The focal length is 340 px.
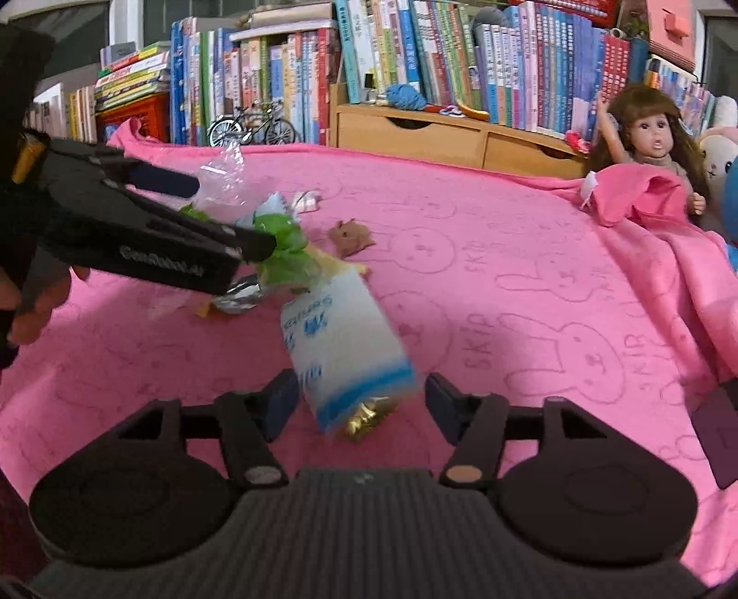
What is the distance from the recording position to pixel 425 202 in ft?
1.260

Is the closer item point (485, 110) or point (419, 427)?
point (419, 427)

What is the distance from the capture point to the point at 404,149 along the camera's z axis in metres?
0.518

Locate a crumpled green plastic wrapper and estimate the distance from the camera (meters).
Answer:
(284,251), 0.191 meters

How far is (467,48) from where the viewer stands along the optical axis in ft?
1.460

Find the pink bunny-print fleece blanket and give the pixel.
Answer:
(531,286)

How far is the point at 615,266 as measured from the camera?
295 mm

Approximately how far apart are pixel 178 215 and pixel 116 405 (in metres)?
0.125

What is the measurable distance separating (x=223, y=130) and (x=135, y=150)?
0.636ft

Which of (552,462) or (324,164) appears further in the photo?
(324,164)

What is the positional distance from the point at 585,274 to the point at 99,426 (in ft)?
1.320

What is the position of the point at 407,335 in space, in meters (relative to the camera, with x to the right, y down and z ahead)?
(0.028, 0.027, 0.218)

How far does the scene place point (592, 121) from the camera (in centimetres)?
43.0

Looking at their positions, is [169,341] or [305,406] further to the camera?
[169,341]

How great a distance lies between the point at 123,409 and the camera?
0.156 metres

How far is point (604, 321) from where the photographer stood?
0.230m

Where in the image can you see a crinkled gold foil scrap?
(367, 422)

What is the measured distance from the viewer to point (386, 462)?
0.488 feet

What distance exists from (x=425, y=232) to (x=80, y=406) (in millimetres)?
320

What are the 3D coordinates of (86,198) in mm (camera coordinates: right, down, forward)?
(-107, -36, 97)
